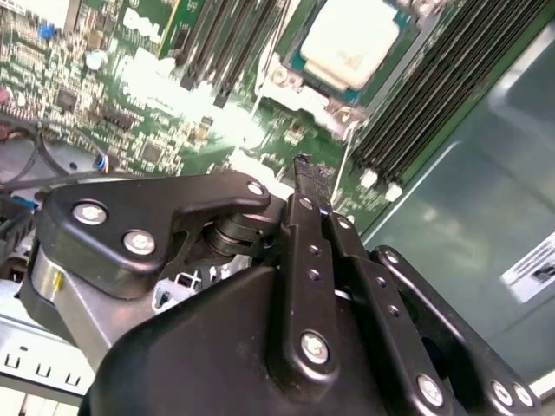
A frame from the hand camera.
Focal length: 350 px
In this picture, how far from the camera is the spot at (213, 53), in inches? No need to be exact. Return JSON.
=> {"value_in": 8}
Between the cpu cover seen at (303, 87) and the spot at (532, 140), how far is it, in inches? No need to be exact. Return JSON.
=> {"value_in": 5}
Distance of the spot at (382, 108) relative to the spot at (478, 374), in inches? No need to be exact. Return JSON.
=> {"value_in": 6}
